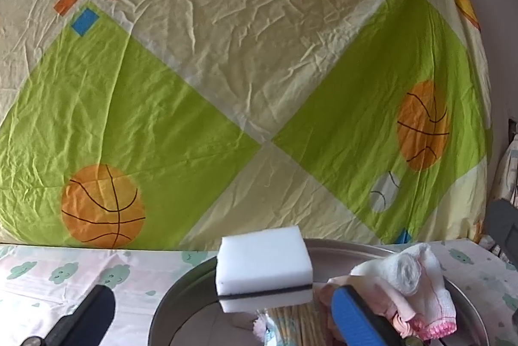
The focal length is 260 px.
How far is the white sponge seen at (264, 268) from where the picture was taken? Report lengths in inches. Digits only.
5.8
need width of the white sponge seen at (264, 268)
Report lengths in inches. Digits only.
2.2
